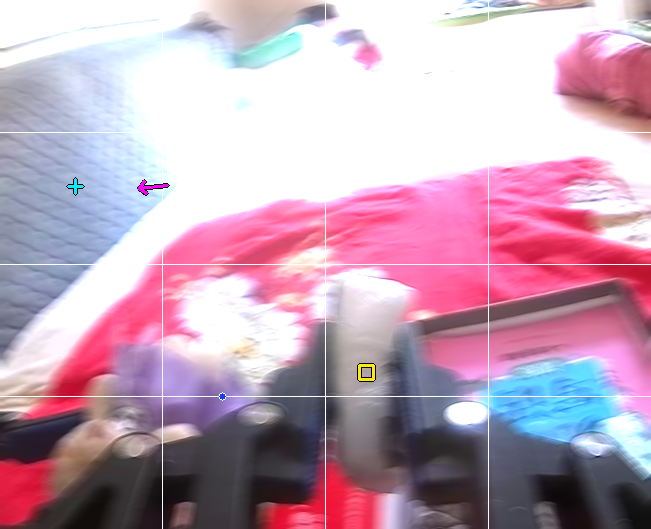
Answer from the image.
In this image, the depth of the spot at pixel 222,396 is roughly 0.154 m.
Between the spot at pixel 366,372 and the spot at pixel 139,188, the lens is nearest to the spot at pixel 366,372.
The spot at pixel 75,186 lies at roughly 0.926 m from the camera.
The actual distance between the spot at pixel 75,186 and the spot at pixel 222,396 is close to 1.017 m.
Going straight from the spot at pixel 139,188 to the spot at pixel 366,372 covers 1.229 m.
